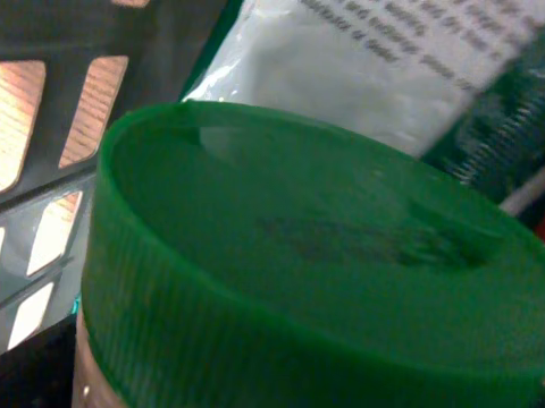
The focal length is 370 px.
Sideways move to line up with the green packet, please. (in metres) -> Right 0.059 meters.
How far does the camera sit from the green packet? (in metres) -> 0.071 meters.
